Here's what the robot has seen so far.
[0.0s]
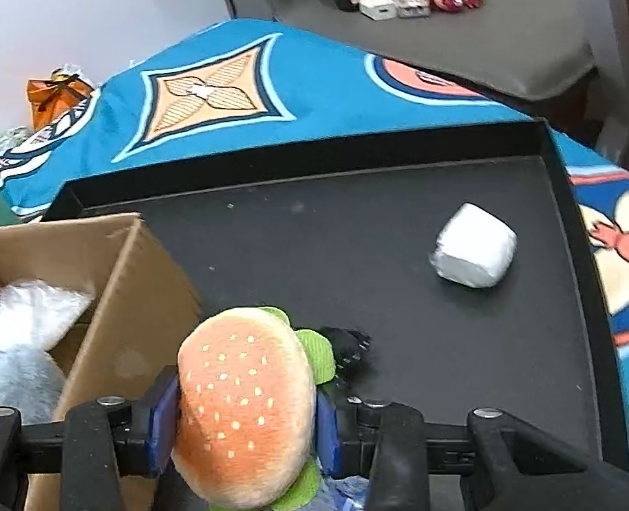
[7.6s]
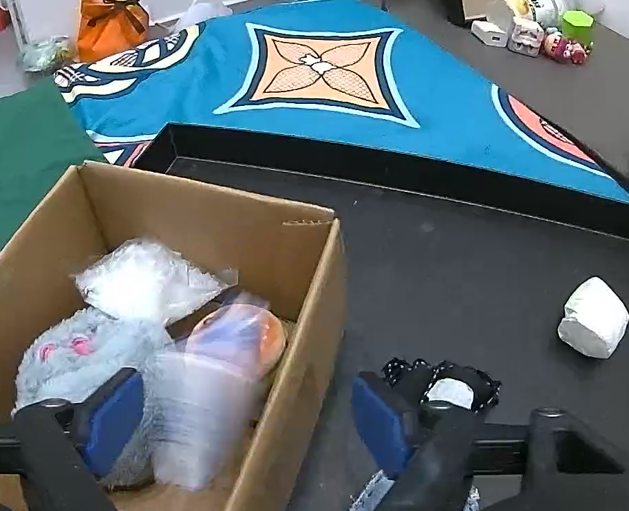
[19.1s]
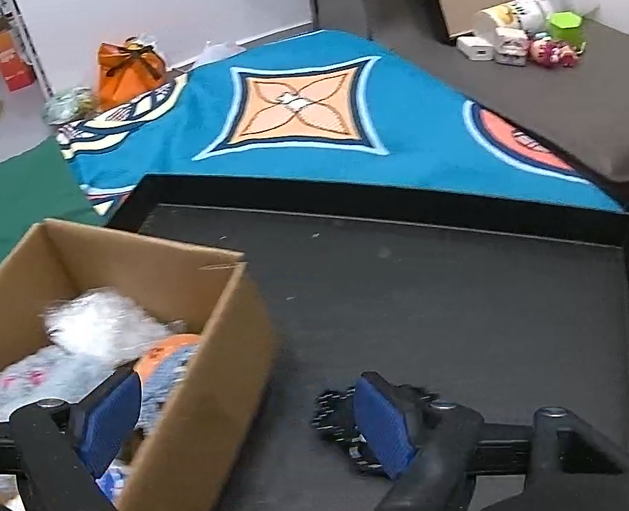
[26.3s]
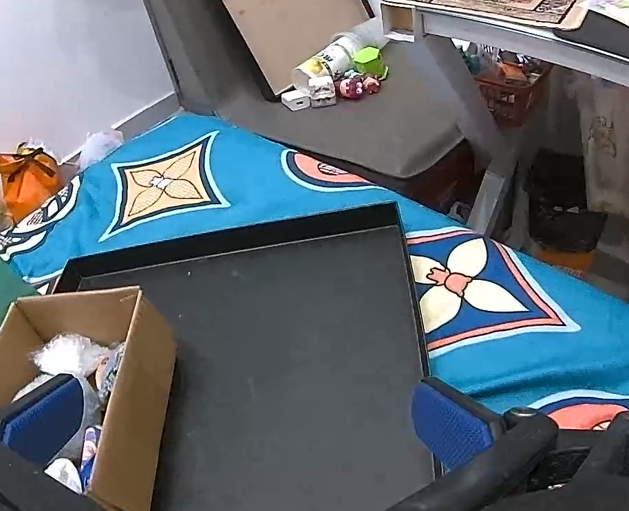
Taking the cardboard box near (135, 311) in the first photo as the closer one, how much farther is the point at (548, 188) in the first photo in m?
That's about 0.098 m.
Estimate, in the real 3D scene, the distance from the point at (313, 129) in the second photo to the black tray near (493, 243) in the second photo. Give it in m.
Somewhere around 0.187 m.
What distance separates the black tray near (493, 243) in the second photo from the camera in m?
Estimated at 0.346 m.
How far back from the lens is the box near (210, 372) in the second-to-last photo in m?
The box near (210, 372) in the second-to-last photo sits about 0.219 m away.
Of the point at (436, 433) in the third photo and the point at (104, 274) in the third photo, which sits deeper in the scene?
Looks like the point at (104, 274) in the third photo.
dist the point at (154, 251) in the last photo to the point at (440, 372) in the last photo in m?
Looks like 0.343 m.
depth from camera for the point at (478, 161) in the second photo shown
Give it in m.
0.412 m.
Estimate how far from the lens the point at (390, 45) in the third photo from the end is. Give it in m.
Depth: 0.525 m.
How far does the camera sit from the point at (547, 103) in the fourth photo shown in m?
0.863 m.
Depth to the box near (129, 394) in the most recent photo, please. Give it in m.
0.362 m.
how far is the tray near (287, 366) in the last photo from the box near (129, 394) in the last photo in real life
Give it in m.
Just about 0.148 m.
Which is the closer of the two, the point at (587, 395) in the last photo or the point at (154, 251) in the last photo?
The point at (587, 395) in the last photo is in front.
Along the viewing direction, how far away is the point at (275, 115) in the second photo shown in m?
Approximately 0.449 m.
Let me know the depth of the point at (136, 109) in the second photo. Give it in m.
I'd estimate 0.452 m.
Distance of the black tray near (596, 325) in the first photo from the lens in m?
The depth is 0.242 m.
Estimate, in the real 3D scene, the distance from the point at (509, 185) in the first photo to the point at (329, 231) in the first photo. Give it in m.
0.130 m or so.
